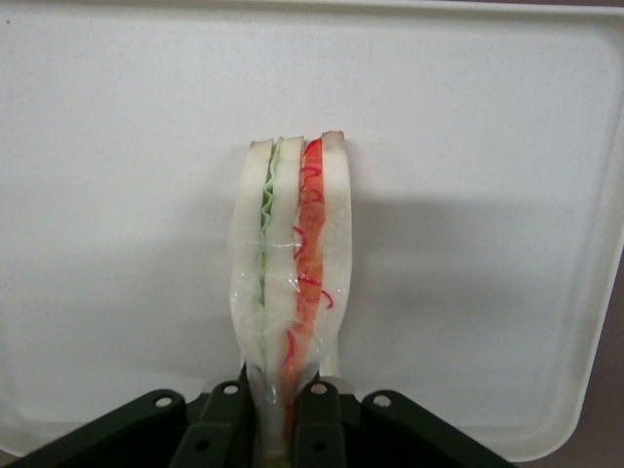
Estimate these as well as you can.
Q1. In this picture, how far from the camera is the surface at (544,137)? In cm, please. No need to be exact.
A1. 20 cm

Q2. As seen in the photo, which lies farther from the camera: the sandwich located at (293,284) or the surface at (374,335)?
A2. The surface at (374,335)

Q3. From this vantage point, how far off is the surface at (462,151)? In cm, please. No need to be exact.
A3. 20 cm

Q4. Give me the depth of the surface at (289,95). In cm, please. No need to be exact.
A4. 20 cm

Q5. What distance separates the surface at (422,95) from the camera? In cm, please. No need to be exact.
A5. 20 cm

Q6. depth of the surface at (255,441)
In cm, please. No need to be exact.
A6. 12 cm

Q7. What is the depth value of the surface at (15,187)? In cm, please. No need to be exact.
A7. 21 cm

